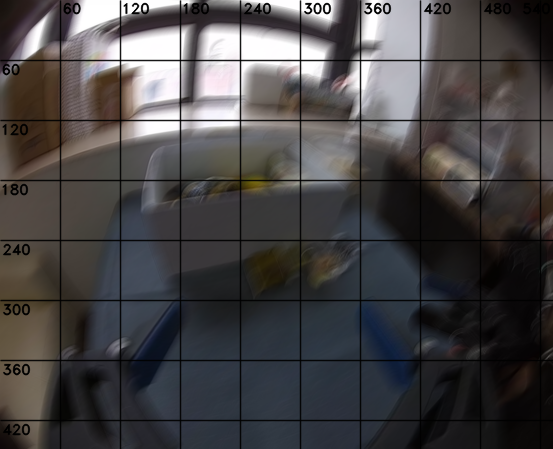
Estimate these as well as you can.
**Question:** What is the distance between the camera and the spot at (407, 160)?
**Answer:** about 0.576 meters

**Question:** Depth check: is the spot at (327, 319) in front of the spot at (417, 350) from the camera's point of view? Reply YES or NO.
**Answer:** NO

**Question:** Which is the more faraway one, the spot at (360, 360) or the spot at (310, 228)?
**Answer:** the spot at (310, 228)

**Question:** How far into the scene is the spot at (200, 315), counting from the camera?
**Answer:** about 0.245 meters

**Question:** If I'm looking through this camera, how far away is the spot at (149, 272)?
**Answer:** about 0.278 meters

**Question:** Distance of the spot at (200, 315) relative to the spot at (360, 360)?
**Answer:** about 0.213 meters

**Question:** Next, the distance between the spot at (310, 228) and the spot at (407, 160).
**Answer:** about 0.529 meters

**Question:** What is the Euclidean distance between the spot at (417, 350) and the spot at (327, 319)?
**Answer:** about 0.213 meters

